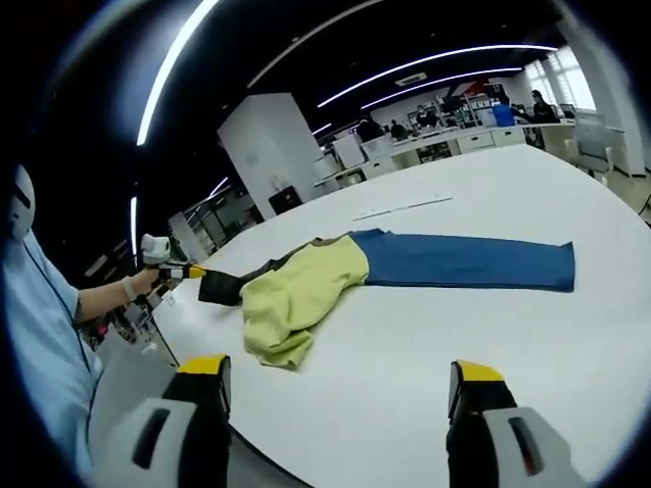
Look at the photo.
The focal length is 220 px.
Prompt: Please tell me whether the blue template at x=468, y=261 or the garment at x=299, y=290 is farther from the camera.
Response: The garment

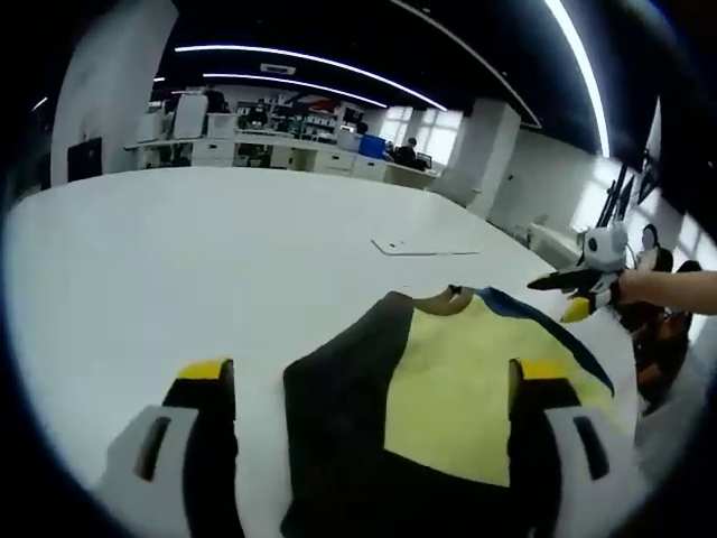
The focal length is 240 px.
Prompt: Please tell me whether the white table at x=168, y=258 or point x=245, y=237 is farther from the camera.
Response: Point x=245, y=237

